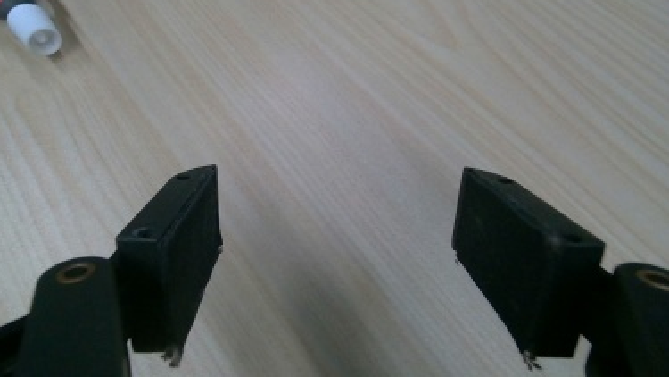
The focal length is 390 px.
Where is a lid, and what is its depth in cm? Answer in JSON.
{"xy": [31, 24], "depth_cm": 15.1}
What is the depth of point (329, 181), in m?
0.151
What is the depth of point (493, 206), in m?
0.084
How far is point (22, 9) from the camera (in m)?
0.153
